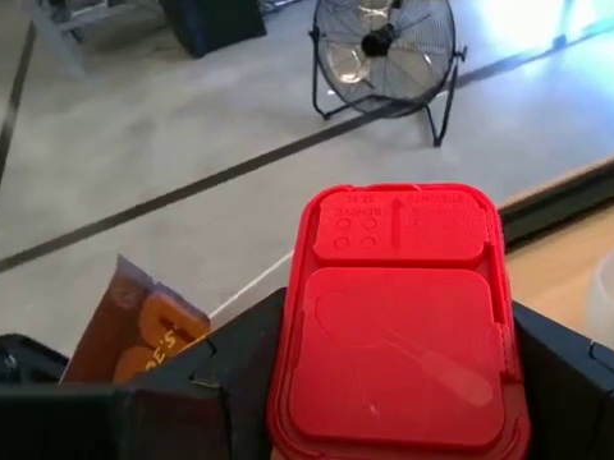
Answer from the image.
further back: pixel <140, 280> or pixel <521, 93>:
Pixel <521, 93>.
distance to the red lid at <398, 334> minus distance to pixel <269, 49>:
-220 cm.
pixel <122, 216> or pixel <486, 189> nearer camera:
Pixel <486, 189>.
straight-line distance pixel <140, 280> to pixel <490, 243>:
10 cm.
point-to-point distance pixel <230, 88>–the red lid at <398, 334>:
218 cm.
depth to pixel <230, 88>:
210 cm.
